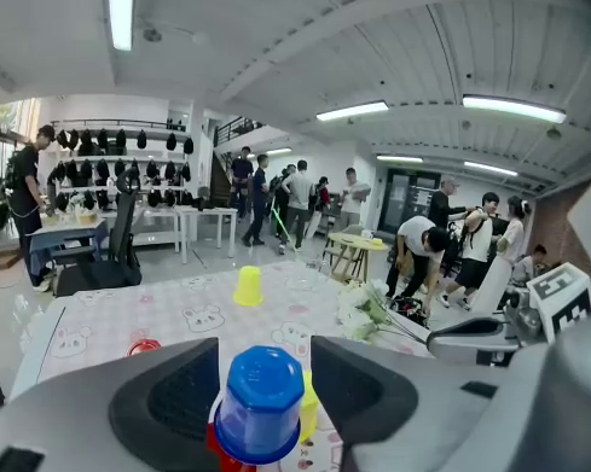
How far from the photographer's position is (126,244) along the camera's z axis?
2.678 feet

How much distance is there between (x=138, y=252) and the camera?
85.81 inches

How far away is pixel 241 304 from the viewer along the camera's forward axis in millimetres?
392

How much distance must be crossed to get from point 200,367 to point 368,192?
3912 millimetres

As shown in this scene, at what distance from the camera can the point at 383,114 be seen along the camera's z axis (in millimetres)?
3095

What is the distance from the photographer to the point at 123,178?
30.89 inches

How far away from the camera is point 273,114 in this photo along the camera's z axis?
12.464 ft

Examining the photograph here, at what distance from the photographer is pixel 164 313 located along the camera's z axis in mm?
299

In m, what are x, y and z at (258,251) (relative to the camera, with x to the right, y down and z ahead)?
(-0.665, 0.279, 3.201)

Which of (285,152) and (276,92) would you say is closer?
(276,92)

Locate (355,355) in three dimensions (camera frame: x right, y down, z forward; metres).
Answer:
(0.028, 0.051, 0.069)

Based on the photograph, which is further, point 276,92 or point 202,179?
point 202,179

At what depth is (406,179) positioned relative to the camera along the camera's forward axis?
18.473 feet

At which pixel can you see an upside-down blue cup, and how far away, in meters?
[262,406], 0.068 meters

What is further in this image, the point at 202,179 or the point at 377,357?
the point at 202,179

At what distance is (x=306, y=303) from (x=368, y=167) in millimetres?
5693

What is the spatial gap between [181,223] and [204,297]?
2.03 metres

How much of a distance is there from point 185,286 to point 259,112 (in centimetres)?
427.7
